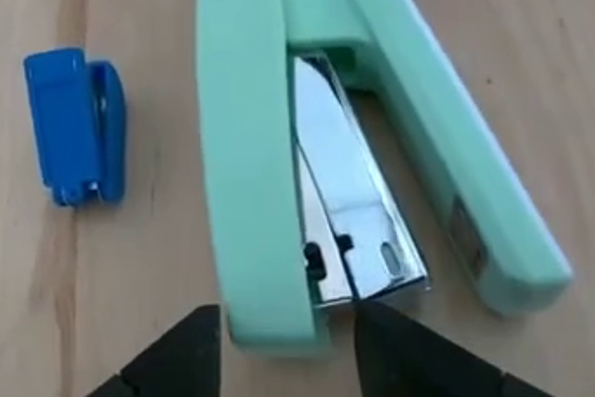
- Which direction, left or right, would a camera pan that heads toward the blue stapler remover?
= left
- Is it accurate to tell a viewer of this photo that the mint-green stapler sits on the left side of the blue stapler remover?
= no
